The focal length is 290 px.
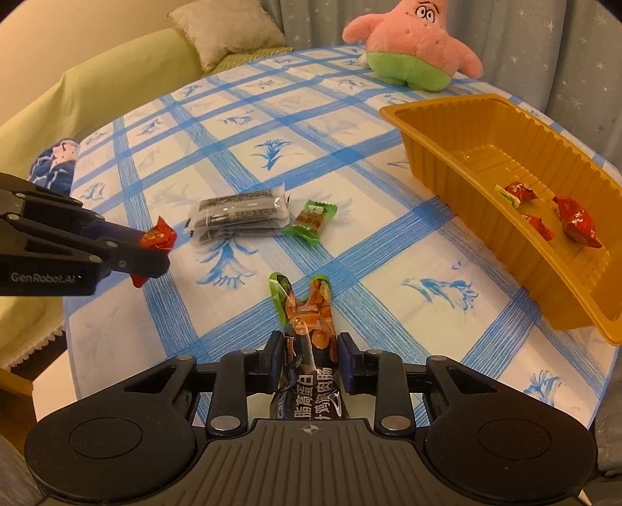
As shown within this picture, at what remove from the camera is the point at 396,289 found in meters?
0.20

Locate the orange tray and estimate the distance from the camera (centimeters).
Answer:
[446, 155], 18.9 centimeters

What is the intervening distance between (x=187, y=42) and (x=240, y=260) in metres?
1.34

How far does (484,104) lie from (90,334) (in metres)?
0.48

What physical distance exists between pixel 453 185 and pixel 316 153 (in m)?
0.15

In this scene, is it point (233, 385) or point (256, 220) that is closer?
point (233, 385)

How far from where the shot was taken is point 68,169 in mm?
699

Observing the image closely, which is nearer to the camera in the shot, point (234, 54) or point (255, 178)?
point (255, 178)

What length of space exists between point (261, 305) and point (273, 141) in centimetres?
22.0

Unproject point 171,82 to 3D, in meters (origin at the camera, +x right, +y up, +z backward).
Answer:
(-0.631, 0.848, -1.017)

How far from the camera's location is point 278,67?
519mm

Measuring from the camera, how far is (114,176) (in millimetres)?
319

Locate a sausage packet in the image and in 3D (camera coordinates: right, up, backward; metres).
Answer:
[308, 318], at (-0.001, -0.025, -0.145)

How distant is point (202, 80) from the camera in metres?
0.52

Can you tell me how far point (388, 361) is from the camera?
0.09m

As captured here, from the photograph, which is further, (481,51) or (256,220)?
(481,51)

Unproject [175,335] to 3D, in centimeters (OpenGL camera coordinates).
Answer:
(-9.4, -4.6, -18.5)

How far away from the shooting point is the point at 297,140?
1.059 ft

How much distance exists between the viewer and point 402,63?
374 mm
